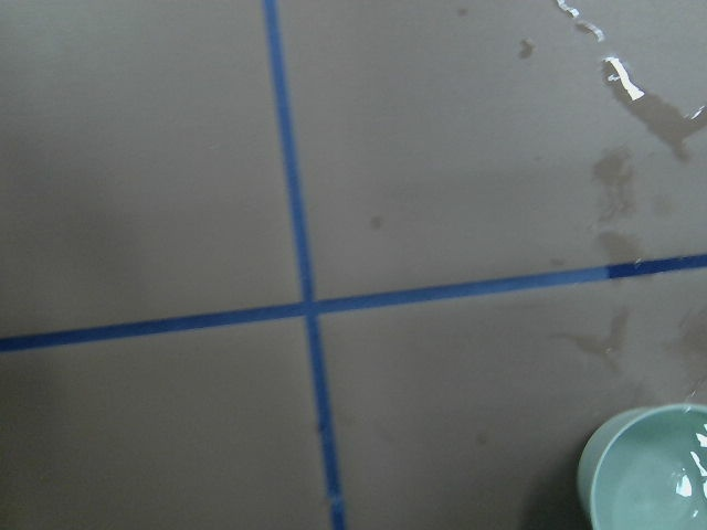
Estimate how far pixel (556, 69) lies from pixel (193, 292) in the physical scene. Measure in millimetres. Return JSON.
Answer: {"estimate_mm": 300}
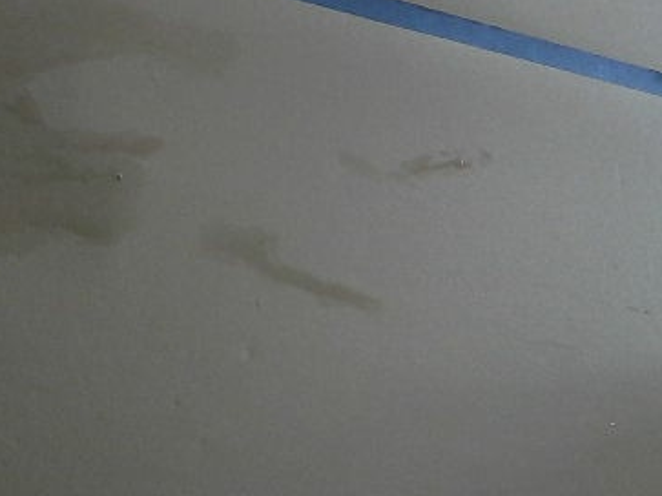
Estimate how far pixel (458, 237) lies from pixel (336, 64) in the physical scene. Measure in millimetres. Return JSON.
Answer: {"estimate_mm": 79}
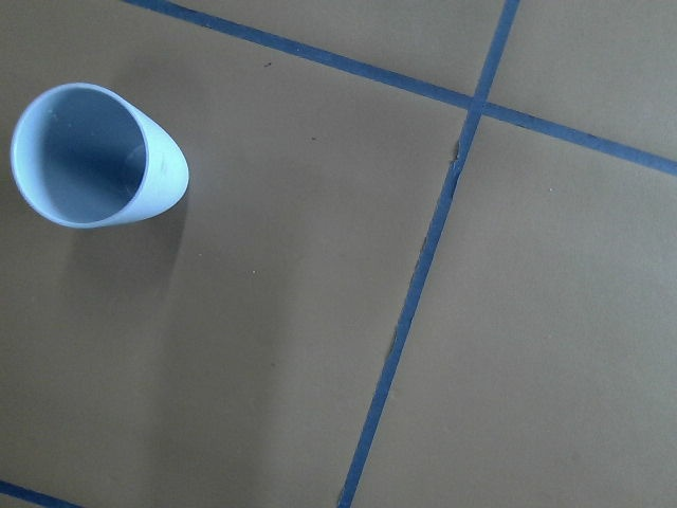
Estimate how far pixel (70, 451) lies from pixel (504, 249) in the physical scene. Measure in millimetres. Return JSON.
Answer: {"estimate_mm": 374}
